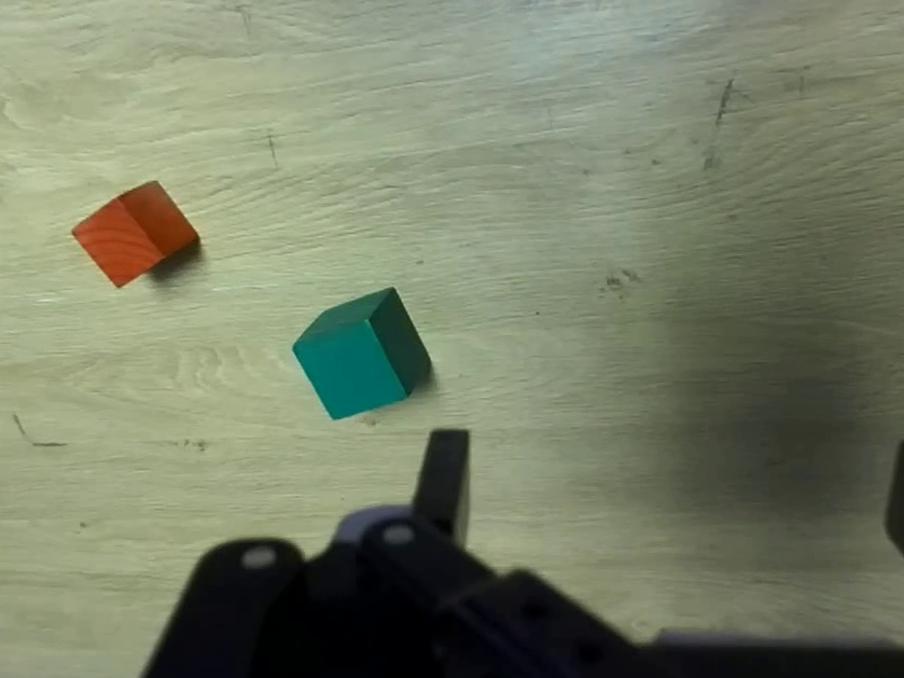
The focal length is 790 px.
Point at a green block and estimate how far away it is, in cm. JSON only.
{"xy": [360, 354], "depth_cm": 42.1}
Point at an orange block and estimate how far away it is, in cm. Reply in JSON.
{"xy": [135, 234], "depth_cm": 42.1}
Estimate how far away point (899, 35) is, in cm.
35.7
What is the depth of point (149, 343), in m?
0.49
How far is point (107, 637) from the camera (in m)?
0.63
